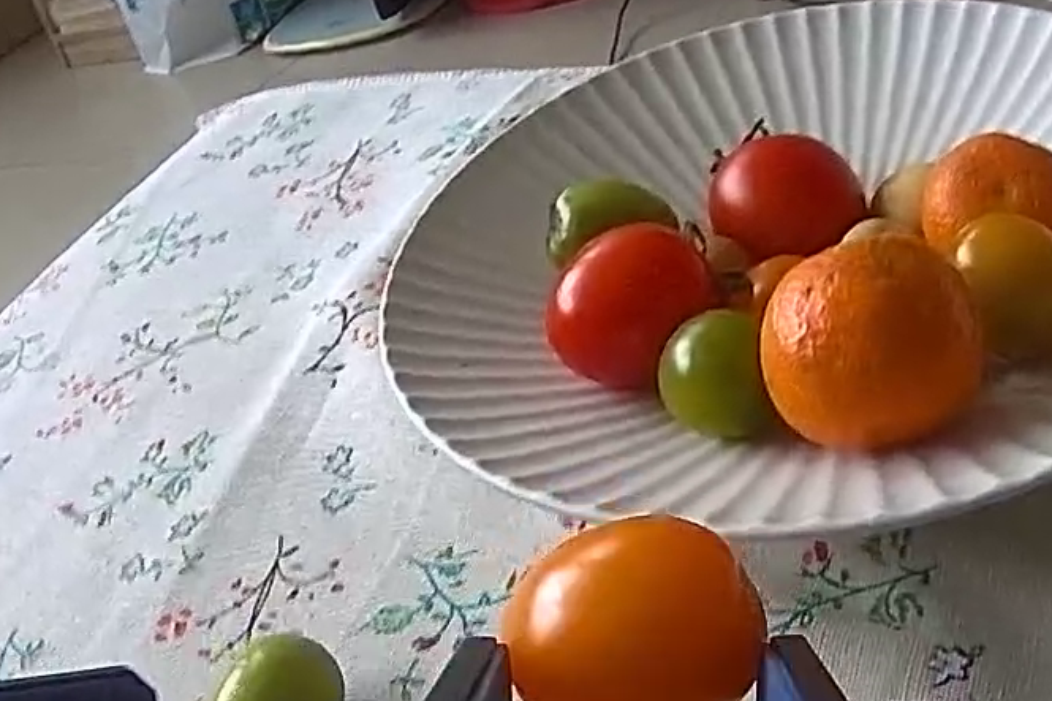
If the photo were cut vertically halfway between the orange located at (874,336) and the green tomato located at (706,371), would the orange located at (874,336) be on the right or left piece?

right

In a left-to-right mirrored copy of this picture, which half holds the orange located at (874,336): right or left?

left

